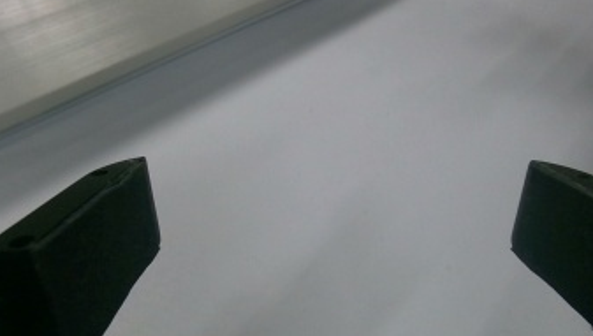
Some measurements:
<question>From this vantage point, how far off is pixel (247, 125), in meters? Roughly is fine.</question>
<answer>Roughly 0.22 meters.</answer>
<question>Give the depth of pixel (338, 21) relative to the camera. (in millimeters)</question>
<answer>Roughly 294 millimeters.</answer>
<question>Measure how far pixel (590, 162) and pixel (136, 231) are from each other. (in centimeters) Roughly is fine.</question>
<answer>Roughly 26 centimeters.</answer>
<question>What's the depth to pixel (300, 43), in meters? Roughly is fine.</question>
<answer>Roughly 0.27 meters.</answer>
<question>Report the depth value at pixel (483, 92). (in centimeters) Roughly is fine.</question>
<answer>Roughly 26 centimeters.</answer>
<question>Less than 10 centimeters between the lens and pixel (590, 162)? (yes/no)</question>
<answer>No.</answer>
